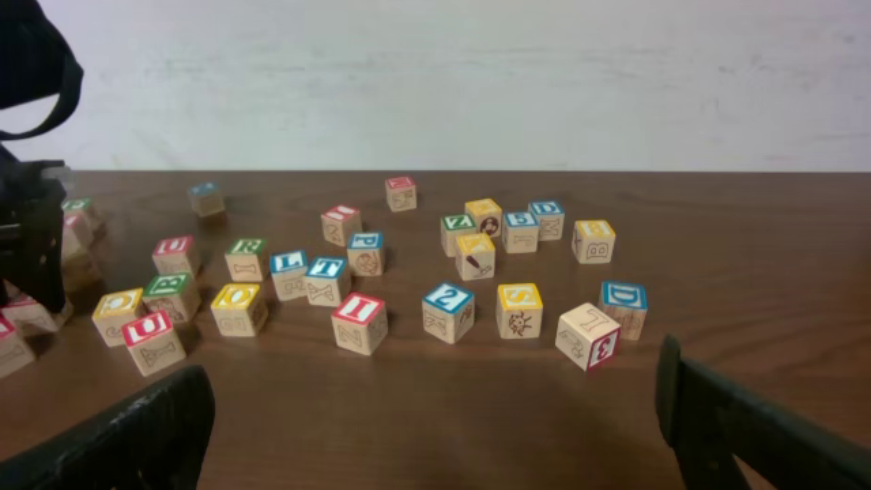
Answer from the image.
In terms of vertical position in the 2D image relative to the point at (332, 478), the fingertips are further up.
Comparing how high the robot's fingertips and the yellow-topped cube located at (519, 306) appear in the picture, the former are lower.
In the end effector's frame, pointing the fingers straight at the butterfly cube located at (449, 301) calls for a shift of 1.2 centimetres to the right and 10.4 centimetres down.
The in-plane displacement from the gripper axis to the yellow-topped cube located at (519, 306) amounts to 6.2 centimetres to the right and 10.4 centimetres down.
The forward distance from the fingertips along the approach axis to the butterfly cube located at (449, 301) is 20.9 centimetres.
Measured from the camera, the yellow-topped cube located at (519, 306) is 32.1 centimetres away.
